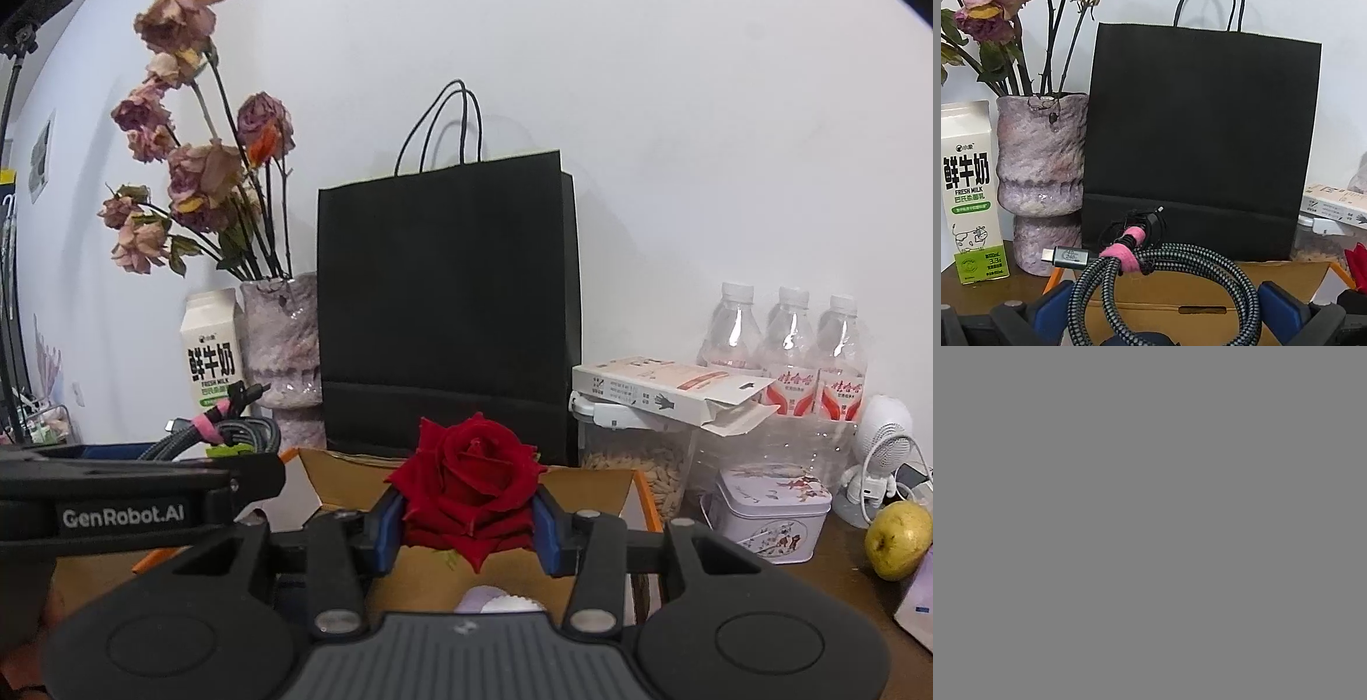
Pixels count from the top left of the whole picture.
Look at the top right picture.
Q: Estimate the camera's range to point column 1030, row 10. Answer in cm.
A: 45.1
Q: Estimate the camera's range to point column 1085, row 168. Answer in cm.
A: 37.9
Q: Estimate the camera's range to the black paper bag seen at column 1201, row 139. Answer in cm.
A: 35.6
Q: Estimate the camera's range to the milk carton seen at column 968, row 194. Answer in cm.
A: 36.0
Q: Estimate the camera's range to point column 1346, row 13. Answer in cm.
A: 39.2
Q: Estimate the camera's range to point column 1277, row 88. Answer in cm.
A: 32.8
